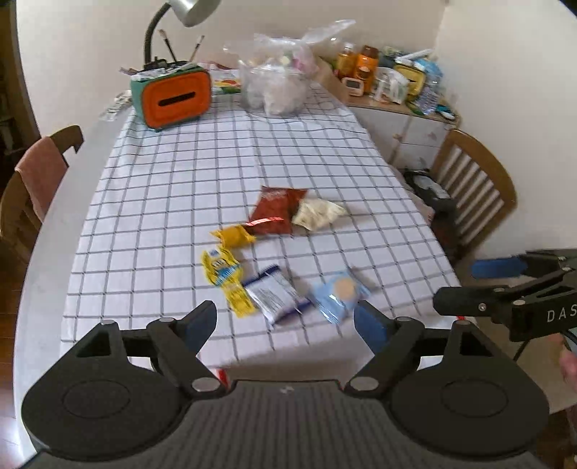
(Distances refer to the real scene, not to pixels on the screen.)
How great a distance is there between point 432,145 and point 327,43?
616 millimetres

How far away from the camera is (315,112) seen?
75.6 centimetres

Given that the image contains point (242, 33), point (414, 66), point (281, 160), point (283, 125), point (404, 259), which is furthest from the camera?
point (414, 66)

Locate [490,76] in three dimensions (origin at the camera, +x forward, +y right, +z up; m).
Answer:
(0.693, 0.823, 0.661)

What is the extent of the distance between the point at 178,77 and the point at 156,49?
445 mm

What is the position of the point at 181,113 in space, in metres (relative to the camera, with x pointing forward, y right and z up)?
(0.590, -0.263, 0.321)

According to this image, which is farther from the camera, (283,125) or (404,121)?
(404,121)

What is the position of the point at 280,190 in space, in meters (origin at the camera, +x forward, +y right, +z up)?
(0.435, -0.009, 0.082)

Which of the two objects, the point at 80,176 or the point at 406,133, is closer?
the point at 80,176

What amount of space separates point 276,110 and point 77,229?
0.57 metres

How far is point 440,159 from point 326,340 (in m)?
1.07

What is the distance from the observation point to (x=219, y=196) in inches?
18.85

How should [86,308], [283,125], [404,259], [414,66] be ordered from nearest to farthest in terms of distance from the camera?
[86,308] → [404,259] → [283,125] → [414,66]

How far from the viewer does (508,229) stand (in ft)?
2.61

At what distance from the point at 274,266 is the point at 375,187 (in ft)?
1.02

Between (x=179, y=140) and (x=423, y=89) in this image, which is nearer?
(x=179, y=140)

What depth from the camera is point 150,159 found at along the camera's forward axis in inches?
20.59

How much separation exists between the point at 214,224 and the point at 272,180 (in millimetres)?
156

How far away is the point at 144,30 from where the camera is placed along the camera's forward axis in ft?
2.12

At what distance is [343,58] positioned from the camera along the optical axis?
2.563 ft

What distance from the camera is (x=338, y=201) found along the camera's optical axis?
0.52 metres

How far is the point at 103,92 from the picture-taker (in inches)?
30.24

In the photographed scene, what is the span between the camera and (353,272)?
0.41m
